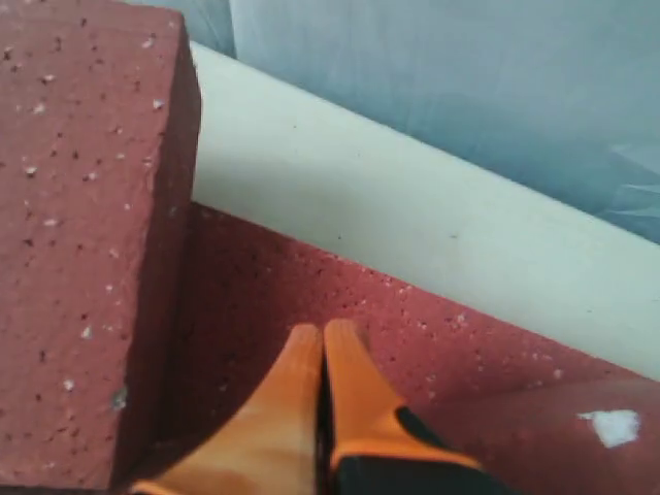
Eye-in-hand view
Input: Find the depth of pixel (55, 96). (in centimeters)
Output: Roughly 12.2 centimeters.
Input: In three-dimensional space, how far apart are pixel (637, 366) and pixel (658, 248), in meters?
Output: That's roughly 0.063 meters.
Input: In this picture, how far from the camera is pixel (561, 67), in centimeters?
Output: About 23.2 centimeters from the camera.
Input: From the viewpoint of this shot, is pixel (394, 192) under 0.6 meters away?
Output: yes
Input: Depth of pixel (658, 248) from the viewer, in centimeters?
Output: Estimated at 26.1 centimeters.
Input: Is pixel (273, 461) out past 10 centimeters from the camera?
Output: no
